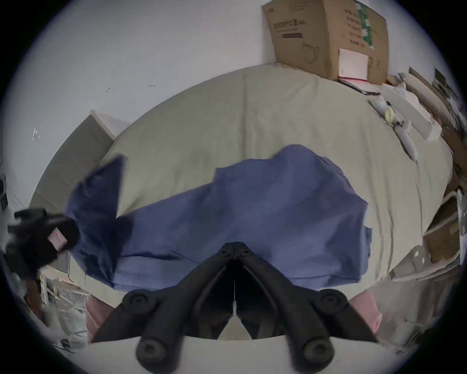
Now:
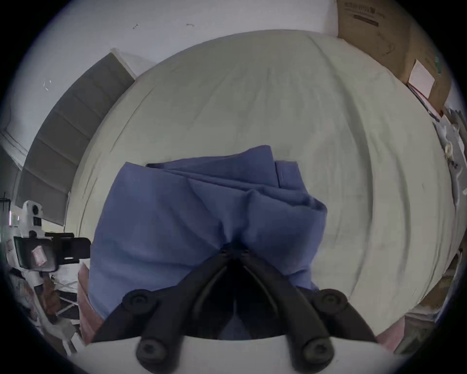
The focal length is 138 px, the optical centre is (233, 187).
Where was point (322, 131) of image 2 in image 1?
[211, 172]
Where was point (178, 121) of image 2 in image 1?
[140, 184]
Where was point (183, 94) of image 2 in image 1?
[143, 162]
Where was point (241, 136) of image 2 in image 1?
[169, 188]
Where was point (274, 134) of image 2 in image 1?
[184, 183]
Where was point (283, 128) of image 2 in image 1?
[190, 178]
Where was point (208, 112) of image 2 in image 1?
[155, 175]
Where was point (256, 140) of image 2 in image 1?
[175, 189]
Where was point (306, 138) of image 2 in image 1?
[201, 180]
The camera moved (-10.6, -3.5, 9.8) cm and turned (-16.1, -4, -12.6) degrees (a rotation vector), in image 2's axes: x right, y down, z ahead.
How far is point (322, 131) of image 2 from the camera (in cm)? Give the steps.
Same point in image 1: (211, 172)
Lens distortion: too large to triangulate
Depth: about 12.5 cm
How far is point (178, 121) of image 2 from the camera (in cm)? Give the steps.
Same point in image 1: (140, 184)
Lens distortion: too large to triangulate
Depth: about 19.2 cm
